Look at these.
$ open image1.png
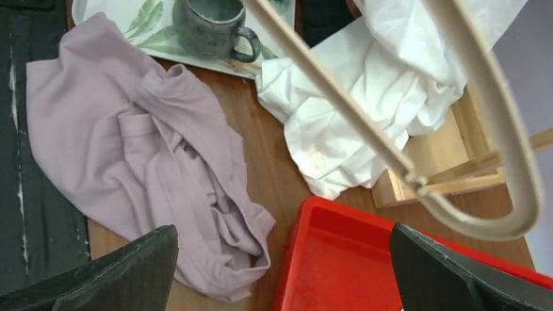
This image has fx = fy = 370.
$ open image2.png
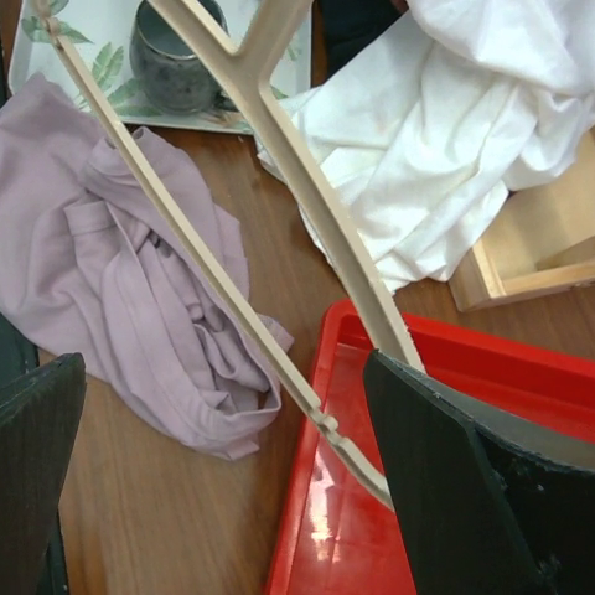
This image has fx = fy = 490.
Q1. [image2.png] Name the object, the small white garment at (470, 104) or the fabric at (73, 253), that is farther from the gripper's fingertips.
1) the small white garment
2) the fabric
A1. 1

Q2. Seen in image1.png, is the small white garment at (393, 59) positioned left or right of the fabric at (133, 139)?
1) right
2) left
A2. 1

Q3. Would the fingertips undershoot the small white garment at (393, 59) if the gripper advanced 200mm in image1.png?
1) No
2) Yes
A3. 2

